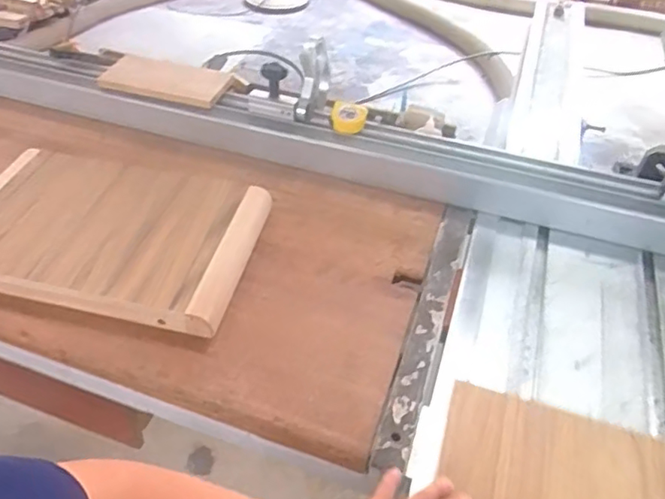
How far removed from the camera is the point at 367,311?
834 mm

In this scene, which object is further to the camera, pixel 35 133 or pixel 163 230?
pixel 35 133

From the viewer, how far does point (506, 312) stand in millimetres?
855

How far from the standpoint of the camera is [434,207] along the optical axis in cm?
103.8

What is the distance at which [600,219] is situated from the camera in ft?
3.19

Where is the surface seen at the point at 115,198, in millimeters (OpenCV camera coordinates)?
(-347, -81, 911)

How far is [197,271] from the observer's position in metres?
0.81

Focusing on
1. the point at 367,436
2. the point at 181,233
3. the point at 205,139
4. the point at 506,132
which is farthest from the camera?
the point at 506,132

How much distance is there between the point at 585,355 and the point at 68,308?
0.71m

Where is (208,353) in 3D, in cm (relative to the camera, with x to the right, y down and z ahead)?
(-16.5, 13.8, 76.5)

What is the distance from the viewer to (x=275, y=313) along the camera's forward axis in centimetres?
81.6

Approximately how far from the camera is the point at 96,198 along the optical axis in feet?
2.96

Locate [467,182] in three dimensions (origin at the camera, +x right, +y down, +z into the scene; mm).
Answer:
(228, -115, 1015)

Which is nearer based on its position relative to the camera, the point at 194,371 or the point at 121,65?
the point at 194,371

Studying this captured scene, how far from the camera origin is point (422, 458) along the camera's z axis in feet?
2.23

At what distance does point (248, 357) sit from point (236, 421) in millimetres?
86

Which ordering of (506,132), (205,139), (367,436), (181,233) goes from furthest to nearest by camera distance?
(506,132)
(205,139)
(181,233)
(367,436)

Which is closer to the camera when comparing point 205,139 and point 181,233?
point 181,233

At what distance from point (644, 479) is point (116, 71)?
3.629 ft

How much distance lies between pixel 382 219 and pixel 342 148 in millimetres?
165

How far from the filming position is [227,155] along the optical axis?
1094mm

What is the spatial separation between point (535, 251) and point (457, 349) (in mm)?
265

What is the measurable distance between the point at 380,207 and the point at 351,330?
28.6 cm
